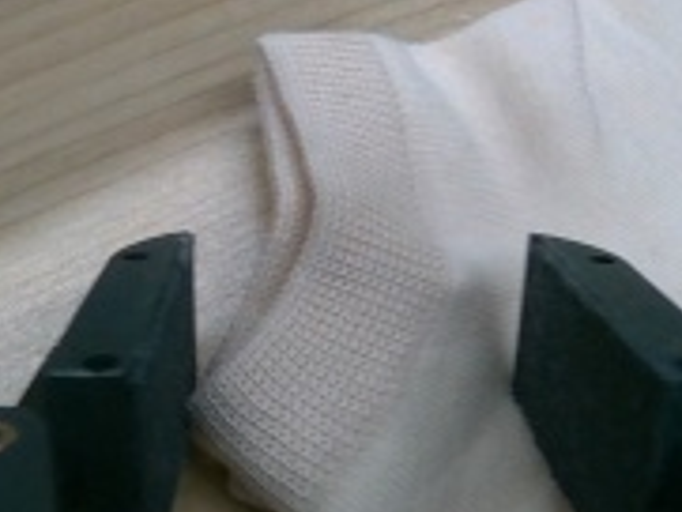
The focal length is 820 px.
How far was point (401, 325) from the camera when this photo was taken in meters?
0.096

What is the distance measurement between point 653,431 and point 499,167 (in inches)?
2.06

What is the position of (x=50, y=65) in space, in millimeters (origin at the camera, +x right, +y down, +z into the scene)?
(-47, -31, 129)

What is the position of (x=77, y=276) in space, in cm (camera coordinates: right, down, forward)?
(-3.8, 0.3, 11.4)

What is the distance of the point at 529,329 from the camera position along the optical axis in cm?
9.5

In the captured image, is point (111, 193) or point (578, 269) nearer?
point (578, 269)

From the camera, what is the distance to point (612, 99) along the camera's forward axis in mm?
135

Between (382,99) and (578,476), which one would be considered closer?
(578,476)

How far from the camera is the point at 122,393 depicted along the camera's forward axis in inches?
2.61

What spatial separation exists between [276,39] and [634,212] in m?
0.056

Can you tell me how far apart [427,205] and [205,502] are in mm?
45

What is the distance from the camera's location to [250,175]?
0.406ft

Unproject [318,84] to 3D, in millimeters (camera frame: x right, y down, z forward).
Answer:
(-3, -23, 109)

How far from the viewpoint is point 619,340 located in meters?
0.076

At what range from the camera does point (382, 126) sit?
0.106 m

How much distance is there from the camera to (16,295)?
0.366 feet

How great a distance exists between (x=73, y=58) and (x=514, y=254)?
3.03 inches

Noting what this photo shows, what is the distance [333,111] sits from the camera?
106 millimetres

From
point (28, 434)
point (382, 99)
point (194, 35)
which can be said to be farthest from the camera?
point (194, 35)

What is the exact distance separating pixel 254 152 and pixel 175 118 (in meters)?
0.014

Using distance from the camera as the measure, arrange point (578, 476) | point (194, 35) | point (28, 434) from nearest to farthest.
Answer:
point (28, 434)
point (578, 476)
point (194, 35)

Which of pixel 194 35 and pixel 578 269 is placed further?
pixel 194 35

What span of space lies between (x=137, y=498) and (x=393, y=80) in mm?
66
